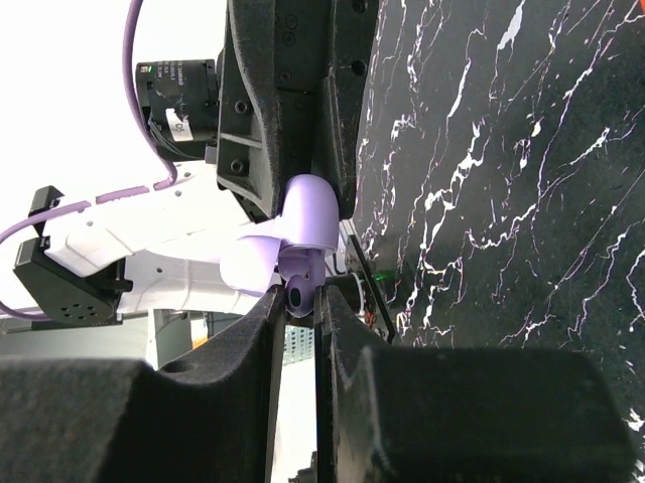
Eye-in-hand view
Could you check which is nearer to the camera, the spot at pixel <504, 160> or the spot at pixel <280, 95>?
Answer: the spot at pixel <280, 95>
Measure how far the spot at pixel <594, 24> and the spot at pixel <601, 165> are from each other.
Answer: 0.070 m
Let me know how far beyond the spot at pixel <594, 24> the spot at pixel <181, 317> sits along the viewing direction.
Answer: 0.922 m
